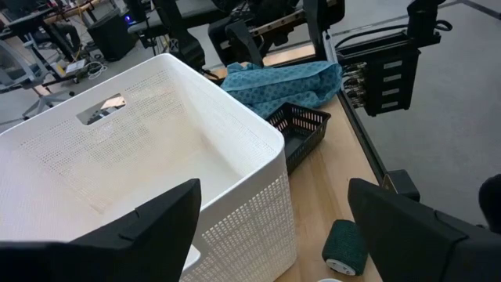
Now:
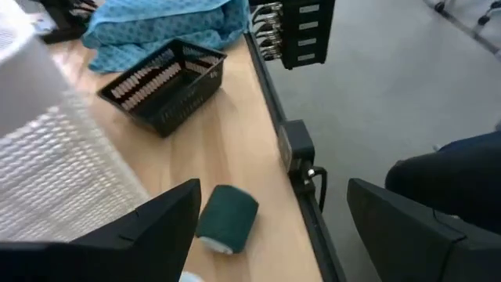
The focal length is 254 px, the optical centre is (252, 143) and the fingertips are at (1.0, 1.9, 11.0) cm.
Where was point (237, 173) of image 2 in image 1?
[347, 210]
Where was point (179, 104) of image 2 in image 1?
[296, 155]
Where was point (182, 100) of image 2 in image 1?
[299, 152]
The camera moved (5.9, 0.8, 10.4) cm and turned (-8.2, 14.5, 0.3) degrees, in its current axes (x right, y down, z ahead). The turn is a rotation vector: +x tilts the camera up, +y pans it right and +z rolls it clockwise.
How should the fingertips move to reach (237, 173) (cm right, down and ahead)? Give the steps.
In image 1: (347, 210)
Lens distortion: small
Without the rotation = (347, 210) rotated by (8.2, -14.5, -0.3) degrees = (277, 169)
Parallax in x = 277 - 237 = 40 px
Pixels from centre = 277 - 252 = 25 px
Depth = (focal length * move right - pixels from centre * move ahead) / parallax = (254 * 5.9 - 25 * 10.4) / 40 = (1498.6 - 260) / 40 = 1238.6 / 40 = 31.0 cm
Right of the camera = (x - centre x) * depth / focal length = (237 - 252) * 31.0 / 254 = -1.8 cm
Down from the camera = (y - centre y) * depth / focal length = (173 - 143) * 31.0 / 254 = 3.7 cm
Offset = (right, down, depth) - fingertips = (-1.8, 3.7, 31.0) - (1.0, 1.9, 11.0) = (-2.8, 1.8, 20.0) cm
Would the fingertips close on that exact spot? no
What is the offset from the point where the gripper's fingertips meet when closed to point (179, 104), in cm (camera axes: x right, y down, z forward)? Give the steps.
In image 1: (296, 155)
Lens distortion: small
Without the rotation = (296, 155) rotated by (8.2, -14.5, -0.3) degrees = (231, 118)
Parallax in x = 231 - 179 = 52 px
Pixels from centre = 231 - 252 = -21 px
Depth = (focal length * move right - pixels from centre * move ahead) / parallax = (254 * 5.9 - (-21) * 10.4) / 52 = (1498.6 - (-218.4)) / 52 = 1717 / 52 = 33.0 cm
Right of the camera = (x - centre x) * depth / focal length = (179 - 252) * 33.0 / 254 = -9.5 cm
Down from the camera = (y - centre y) * depth / focal length = (104 - 143) * 33.0 / 254 = -5.1 cm
Offset = (right, down, depth) - fingertips = (-9.5, -5.1, 33.0) - (1.0, 1.9, 11.0) = (-10.5, -7.0, 22.0) cm
Would the fingertips close on that exact spot? no
